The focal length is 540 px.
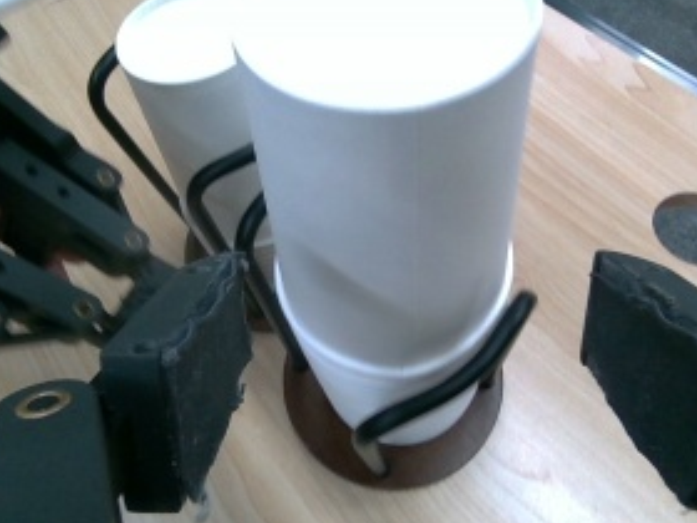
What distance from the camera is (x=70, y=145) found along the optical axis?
0.166 m

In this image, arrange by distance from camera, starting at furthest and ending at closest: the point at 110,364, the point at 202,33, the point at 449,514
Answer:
the point at 449,514
the point at 202,33
the point at 110,364

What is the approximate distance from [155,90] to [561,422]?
226mm

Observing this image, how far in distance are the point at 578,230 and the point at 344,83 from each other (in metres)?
0.246

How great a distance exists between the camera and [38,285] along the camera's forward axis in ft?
0.521

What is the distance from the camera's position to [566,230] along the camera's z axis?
0.304 metres

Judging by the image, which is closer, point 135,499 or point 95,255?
point 135,499

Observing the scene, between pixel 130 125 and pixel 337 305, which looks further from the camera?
pixel 130 125

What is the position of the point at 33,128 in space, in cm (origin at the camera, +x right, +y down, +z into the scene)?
(-9.0, -3.8, 15.9)

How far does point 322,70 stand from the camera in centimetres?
9.9

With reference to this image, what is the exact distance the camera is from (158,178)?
0.269 meters

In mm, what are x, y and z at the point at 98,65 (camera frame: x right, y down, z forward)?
(-101, -79, 221)

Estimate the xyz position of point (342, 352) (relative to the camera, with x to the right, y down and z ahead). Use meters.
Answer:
(-0.002, 0.026, 0.156)

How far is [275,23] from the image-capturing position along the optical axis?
0.347 feet

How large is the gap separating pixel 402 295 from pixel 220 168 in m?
0.090

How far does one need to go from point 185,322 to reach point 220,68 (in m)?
0.132

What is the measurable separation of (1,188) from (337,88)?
0.395 ft

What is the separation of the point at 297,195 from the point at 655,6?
1557 millimetres

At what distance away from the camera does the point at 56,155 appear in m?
0.163

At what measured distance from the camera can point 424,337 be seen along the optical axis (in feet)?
0.468

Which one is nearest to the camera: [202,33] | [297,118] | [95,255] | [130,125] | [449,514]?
[297,118]

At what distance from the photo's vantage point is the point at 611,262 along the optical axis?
0.090m

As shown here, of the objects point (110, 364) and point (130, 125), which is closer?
point (110, 364)
